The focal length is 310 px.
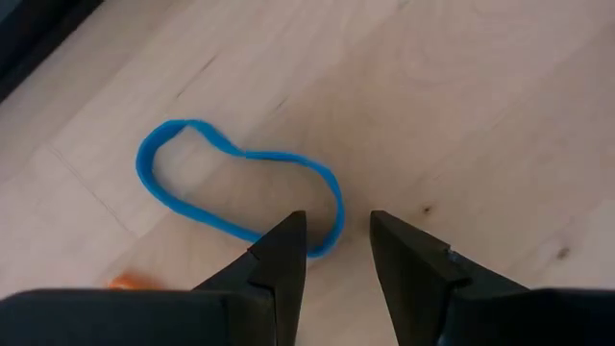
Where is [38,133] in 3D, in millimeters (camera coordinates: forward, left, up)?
(105, 93, 15)

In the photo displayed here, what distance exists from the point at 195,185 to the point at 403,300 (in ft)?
0.24

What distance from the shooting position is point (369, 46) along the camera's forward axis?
0.326ft

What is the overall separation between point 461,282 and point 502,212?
0.06 m

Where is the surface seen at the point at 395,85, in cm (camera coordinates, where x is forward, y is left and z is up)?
(10.1, -2.8, 2.9)

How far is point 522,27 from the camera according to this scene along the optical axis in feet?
0.32

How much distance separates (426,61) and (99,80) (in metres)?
0.11

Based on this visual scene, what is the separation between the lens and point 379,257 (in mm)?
97

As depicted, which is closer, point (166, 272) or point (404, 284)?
point (404, 284)

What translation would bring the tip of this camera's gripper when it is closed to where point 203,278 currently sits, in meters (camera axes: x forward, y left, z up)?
(0.001, 0.048, -0.017)

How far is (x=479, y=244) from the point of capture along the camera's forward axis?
0.351 feet

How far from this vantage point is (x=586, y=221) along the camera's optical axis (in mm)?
105

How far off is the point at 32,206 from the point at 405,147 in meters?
0.13

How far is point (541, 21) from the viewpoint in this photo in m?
0.10

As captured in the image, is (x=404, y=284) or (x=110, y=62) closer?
(x=404, y=284)

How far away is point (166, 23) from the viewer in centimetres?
10.0

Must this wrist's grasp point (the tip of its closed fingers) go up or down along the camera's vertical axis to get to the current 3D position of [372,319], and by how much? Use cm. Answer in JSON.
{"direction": "down", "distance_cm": 3.2}

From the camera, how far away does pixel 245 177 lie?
0.347 feet

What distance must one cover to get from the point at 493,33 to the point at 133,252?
14.2cm

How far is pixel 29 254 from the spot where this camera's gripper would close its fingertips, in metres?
0.11

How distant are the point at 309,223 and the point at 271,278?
4.7 centimetres

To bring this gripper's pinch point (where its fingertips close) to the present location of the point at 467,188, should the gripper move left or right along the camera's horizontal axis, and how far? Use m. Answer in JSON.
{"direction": "right", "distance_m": 0.043}

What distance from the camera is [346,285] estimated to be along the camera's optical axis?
0.360 ft

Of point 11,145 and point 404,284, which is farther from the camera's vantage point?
point 11,145

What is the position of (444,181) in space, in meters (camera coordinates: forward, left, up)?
(0.104, -0.045, -0.002)
